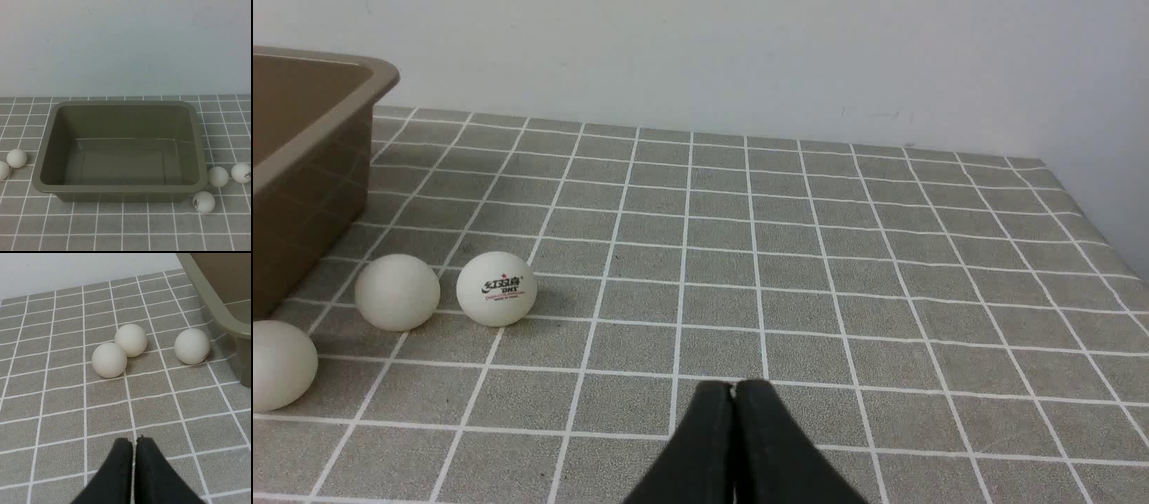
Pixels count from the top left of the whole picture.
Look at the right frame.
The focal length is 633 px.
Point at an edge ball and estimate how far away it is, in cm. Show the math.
Position in the image: (278, 375)
Endpoints: (286, 322), (286, 406)
Apparent size = 406 − 322 = 84 px
Real size ≈ 3.8 cm
Depth = focal length × real size ÷ apparent size = 633 × 3.8 ÷ 84 = 28.6 cm
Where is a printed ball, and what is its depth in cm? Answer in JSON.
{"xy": [495, 289], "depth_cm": 33.0}
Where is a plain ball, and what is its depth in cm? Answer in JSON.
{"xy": [397, 292], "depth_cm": 32.0}
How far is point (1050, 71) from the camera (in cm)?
53.7
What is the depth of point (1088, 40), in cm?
52.1
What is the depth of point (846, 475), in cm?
29.2
